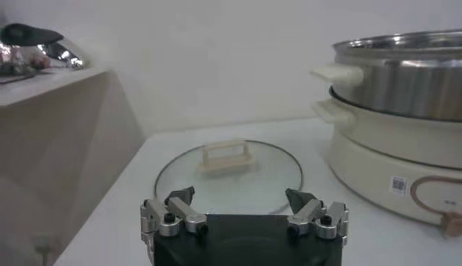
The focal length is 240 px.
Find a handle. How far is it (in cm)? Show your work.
Location: (343, 75)
Edges: (312, 70), (363, 78)
Size in pixels = sqrt((363 - 312)^2 + (78 - 70)^2) = 52 px
Actual size ≈ 7.1 cm
Depth = focal length * actual size / size in pixels = 240 * 7.1 / 52 = 32.8 cm
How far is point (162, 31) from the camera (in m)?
0.593
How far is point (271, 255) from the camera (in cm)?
12.8
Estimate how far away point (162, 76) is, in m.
0.640
